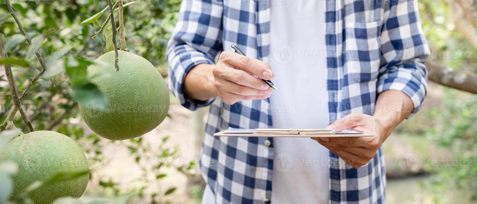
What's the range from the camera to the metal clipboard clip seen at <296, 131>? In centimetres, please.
65.4 cm
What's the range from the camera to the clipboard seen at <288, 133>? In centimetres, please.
64.9 cm
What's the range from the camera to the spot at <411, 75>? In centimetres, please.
97.6 cm
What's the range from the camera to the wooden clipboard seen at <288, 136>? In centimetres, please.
63.1 cm
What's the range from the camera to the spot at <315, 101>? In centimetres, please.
97.9 cm
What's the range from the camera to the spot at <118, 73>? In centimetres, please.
48.4 cm
